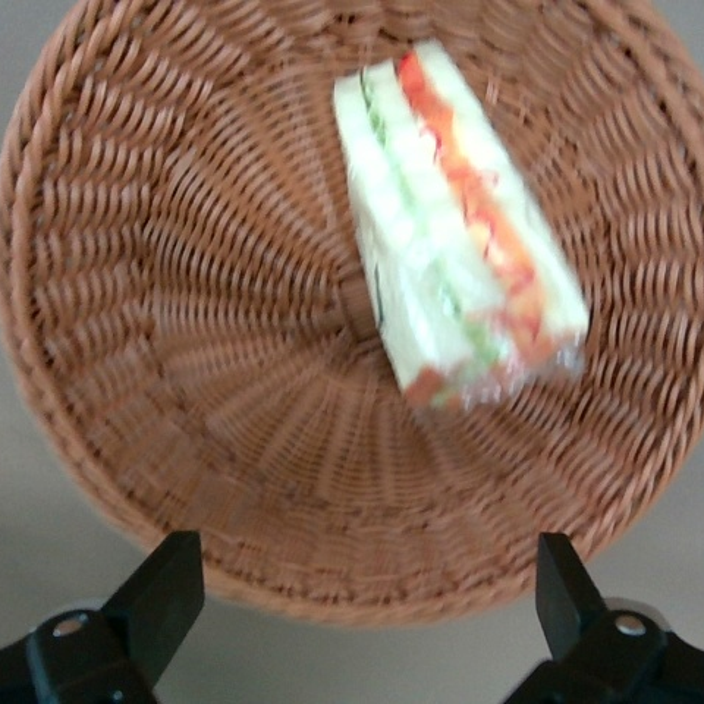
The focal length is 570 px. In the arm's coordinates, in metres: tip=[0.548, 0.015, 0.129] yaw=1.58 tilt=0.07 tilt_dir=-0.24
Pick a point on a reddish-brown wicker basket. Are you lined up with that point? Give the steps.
Reddish-brown wicker basket: pixel (198, 358)
Where the gripper would land: (393, 411)
Error right in the image ~ -0.093 m
Error up in the image ~ 0.028 m
Image right, in the arm's axes = (cos(yaw), sin(yaw)) = (cos(1.58), sin(1.58)) = (-0.009, 1.000)
Image up, in the arm's axes = (-sin(yaw), cos(yaw)) = (-1.000, -0.009)
Move = error right * image right + error up * image up = -0.093 * (-0.009, 1.000) + 0.028 * (-1.000, -0.009) = (-0.027, -0.093) m
Goal = tip + move = (0.548, 0.015) + (-0.027, -0.093) = (0.521, -0.078) m
Length of the move = sqrt((-0.027)**2 + (-0.093)**2) = 0.097 m
Lined up (within 0.02 m)? 0.097 >= 0.02, so no
